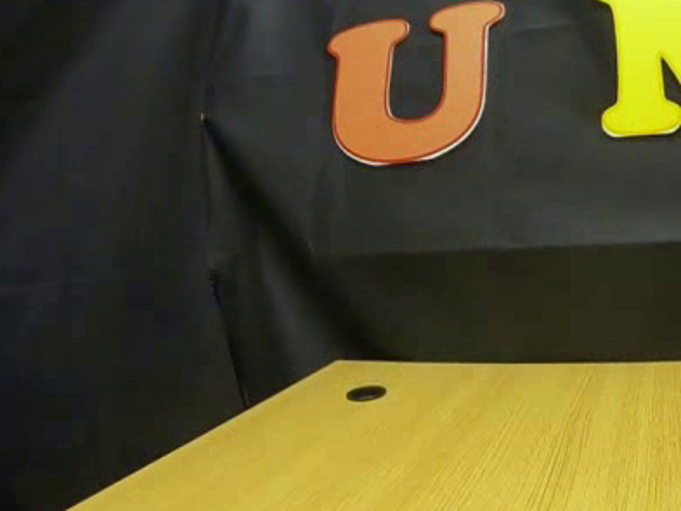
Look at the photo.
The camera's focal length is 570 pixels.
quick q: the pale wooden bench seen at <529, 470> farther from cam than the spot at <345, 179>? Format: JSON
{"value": false}
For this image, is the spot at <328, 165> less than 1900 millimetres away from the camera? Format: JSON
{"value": true}
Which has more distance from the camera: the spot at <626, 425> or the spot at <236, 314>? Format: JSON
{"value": "spot at <236, 314>"}
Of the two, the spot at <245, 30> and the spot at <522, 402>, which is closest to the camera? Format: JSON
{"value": "spot at <522, 402>"}
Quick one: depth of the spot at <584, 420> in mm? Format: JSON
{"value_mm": 476}
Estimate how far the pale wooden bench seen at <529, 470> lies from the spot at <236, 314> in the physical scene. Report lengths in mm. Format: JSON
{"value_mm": 653}
